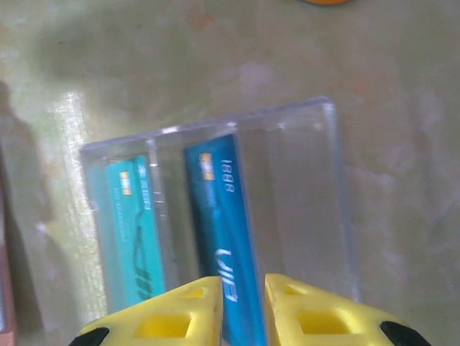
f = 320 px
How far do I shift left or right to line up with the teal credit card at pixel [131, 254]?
5.2 cm left
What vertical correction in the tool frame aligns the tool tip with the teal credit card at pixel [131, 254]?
3.0 cm down
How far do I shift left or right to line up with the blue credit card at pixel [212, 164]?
1.0 cm left
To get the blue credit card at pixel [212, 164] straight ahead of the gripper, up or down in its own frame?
Up
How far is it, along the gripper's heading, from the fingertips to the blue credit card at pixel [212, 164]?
Roughly 2.8 cm
